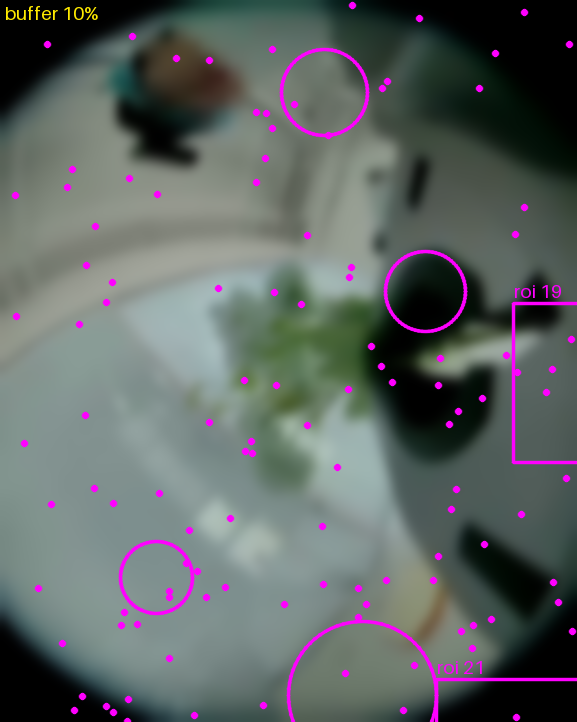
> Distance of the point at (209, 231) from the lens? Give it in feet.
Somewhere near 6.6 ft.
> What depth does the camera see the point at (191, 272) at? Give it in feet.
The depth is 3.6 ft.
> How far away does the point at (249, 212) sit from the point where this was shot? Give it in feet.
Depth: 7.3 ft.
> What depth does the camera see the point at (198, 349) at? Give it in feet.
Roughly 2.0 ft from the viewpoint.
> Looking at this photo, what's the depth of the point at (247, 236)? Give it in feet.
Its depth is about 8.4 ft.
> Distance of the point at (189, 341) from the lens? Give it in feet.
Looks like 2.0 ft.
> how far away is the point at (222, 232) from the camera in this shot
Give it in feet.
Somewhere near 7.2 ft.
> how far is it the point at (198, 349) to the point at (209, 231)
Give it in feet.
8.0 ft
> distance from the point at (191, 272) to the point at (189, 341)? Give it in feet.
They're about 2.7 ft apart.
